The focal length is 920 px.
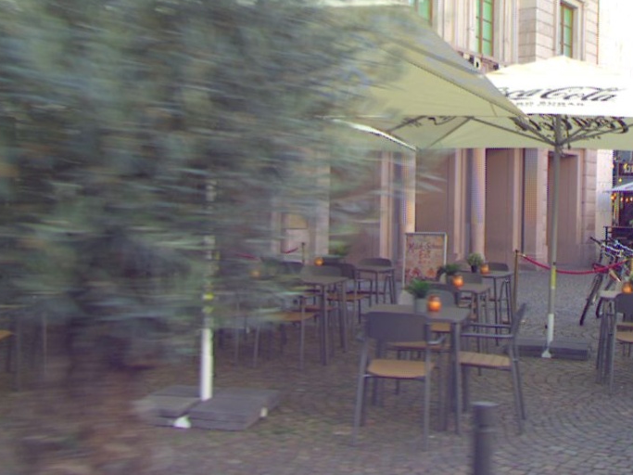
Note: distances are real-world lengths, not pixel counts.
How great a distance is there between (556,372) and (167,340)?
410cm

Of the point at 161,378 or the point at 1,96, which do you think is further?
the point at 161,378

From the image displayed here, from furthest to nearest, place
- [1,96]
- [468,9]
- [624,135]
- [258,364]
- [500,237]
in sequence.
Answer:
[500,237]
[624,135]
[258,364]
[468,9]
[1,96]

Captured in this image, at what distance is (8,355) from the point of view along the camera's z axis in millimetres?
8126

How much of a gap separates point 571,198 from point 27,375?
67.6 ft

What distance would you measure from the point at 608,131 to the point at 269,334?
490cm

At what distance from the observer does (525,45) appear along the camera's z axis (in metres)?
23.5

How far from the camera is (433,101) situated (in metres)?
7.80

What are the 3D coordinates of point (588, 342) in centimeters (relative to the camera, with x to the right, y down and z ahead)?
(286, 106, 937)

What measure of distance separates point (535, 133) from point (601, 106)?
75.9 inches

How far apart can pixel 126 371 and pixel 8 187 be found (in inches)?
241

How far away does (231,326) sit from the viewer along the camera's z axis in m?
10.8

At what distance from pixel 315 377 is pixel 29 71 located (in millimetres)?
6533

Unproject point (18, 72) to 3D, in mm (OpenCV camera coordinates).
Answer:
(-508, -275, 1670)

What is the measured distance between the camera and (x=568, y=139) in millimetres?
9550

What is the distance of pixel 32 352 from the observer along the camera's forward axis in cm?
836

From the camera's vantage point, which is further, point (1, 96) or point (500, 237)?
point (500, 237)

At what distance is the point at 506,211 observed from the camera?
23.5m

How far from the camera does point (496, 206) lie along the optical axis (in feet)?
77.5

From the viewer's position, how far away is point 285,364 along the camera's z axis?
865 cm

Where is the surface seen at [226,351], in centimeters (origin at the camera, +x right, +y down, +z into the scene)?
(-86, 109, 937)

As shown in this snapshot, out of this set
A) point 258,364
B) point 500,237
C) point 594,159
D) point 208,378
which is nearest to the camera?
point 208,378
